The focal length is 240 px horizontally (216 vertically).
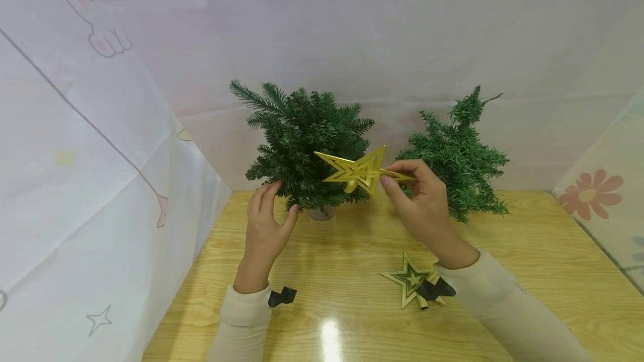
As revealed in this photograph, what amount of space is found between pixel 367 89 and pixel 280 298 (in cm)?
46.3

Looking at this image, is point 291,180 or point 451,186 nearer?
point 291,180

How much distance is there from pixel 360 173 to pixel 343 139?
0.114m

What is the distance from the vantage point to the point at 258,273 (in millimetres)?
381

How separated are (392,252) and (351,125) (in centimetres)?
35.5

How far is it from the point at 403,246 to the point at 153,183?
0.565 meters

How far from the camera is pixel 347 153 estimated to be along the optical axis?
0.453m

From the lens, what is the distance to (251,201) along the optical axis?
416 mm

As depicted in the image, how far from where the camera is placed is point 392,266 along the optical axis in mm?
560

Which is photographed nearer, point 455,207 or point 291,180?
point 291,180

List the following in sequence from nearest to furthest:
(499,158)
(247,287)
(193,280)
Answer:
(247,287)
(499,158)
(193,280)

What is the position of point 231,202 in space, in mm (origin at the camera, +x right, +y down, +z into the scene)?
(-310, 78, 754)

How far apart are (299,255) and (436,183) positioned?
1.357 feet

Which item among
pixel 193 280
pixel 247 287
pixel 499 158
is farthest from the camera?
pixel 193 280

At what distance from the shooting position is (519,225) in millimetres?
636

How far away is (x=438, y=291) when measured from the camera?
337mm

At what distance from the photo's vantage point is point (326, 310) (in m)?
0.498

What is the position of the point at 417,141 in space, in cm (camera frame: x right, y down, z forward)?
(18.5, -9.0, 50.3)

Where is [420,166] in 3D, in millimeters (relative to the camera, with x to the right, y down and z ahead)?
(116, -21, 305)

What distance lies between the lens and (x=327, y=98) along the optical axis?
413mm

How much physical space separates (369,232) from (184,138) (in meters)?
0.526

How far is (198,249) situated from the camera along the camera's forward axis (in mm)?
623
